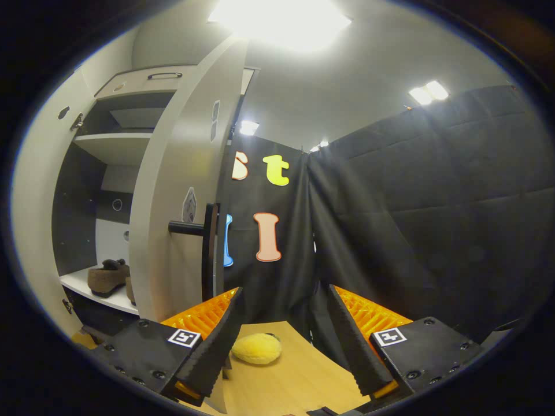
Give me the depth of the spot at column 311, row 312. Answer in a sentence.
Its depth is about 99.5 cm.

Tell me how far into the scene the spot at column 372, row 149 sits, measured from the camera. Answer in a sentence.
The depth is 79.2 cm.

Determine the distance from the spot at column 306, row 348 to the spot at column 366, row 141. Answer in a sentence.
They're about 120.9 cm apart.

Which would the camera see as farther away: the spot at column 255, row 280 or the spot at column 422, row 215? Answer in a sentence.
The spot at column 255, row 280 is more distant.

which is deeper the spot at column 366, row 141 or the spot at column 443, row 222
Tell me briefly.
The spot at column 366, row 141.

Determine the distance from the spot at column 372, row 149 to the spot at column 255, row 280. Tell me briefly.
About 99.8 cm apart.

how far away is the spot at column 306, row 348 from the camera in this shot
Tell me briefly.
Looks like 61.9 cm.

